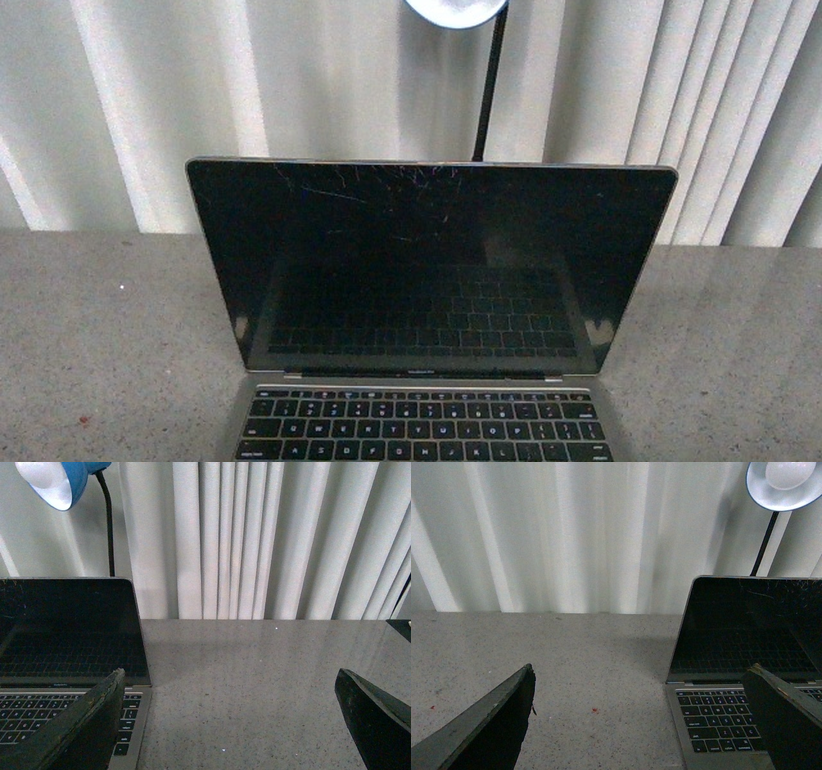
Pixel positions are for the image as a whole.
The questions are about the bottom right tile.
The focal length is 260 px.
What is the distance that the fingertips are from the keyboard seen at column 713, row 715?
[A] 26.1 inches
[B] 12.9 inches
[C] 6.4 inches
B
